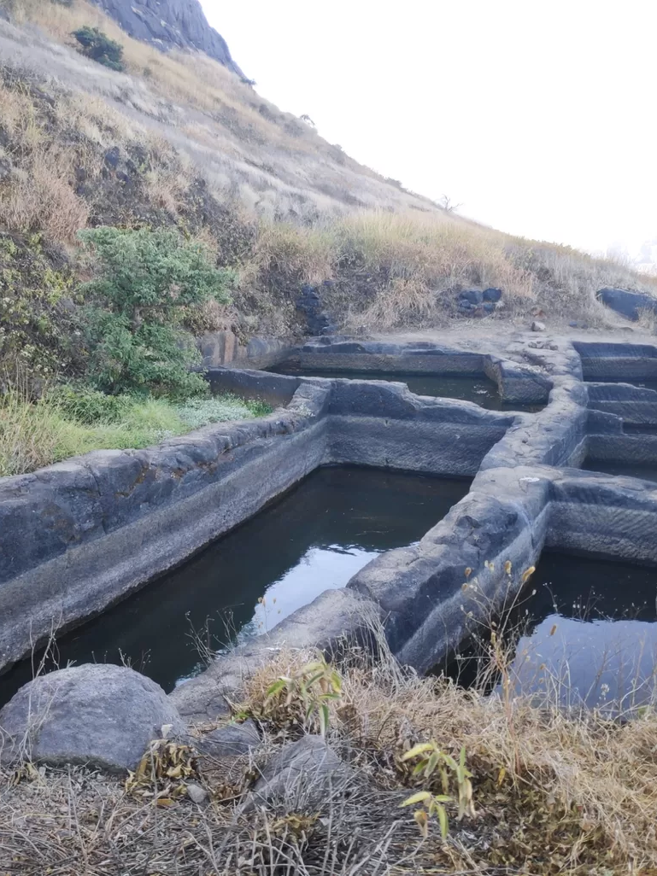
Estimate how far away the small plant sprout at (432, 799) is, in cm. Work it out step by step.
Opposite edges: (425, 742), (425, 835)
Actual size ≈ 23.8 cm
Apparent size = 835 − 742 = 93 px
Focal length ≈ 780 px
Distance from the camera = focal length × actual size ÷ apparent size = 780 × 23.8 ÷ 93 = 199.6 cm
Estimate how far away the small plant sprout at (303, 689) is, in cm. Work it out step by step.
Opposite edges: (331, 665), (305, 730)
Actual size ≈ 23.1 cm
Apparent size = √((331 − 305)² + (730 − 665)²) = 70 px
Distance from the camera = focal length × actual size ÷ apparent size = 780 × 23.1 ÷ 70 = 257.4 cm
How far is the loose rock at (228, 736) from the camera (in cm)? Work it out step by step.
Opposite edges: (196, 746), (260, 736)
Actual size ≈ 21.8 cm
Apparent size = √((260 − 196)² + (746 − 736)²) = 65 px
Distance from the camera = focal length × actual size ÷ apparent size = 780 × 21.8 ÷ 65 = 261.6 cm
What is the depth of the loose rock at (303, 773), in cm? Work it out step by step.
Opposite edges: (243, 810), (328, 745)
Actual size ≈ 29.6 cm
Apparent size = √((328 − 243)² + (810 − 745)²) = 107 px
Distance from the camera = focal length × actual size ÷ apparent size = 780 × 29.6 ÷ 107 = 215.8 cm
